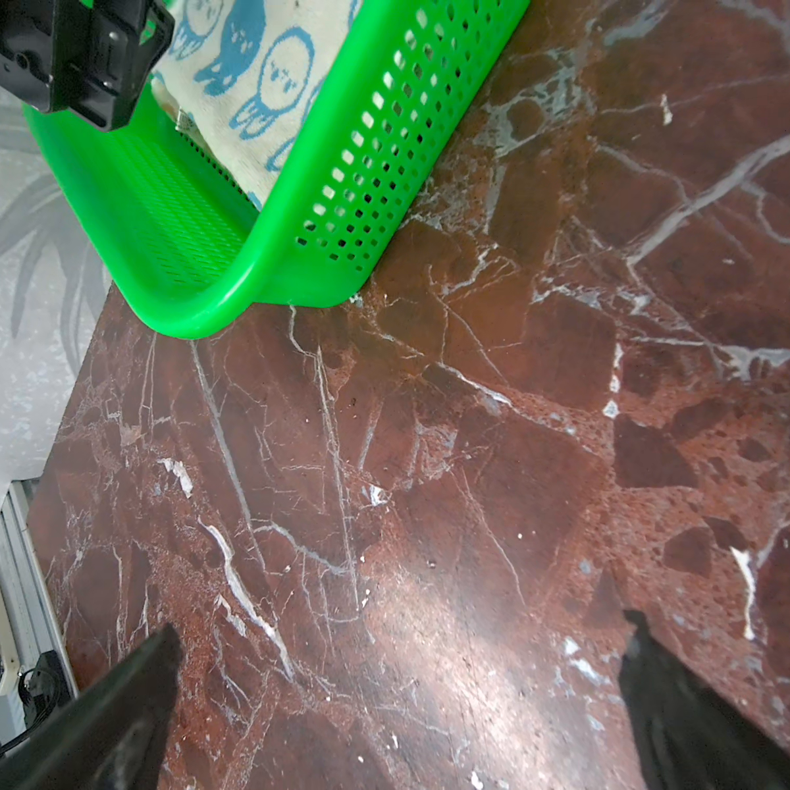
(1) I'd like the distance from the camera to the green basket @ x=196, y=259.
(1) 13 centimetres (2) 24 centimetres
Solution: 2
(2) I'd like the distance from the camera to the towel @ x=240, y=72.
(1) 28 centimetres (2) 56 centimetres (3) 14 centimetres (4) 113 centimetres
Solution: 1
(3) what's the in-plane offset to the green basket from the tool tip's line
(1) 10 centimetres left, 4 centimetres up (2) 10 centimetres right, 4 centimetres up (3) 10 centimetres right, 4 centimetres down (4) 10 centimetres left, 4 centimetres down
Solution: 1
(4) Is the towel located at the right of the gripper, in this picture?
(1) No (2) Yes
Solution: 1
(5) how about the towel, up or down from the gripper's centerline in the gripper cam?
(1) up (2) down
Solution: 1
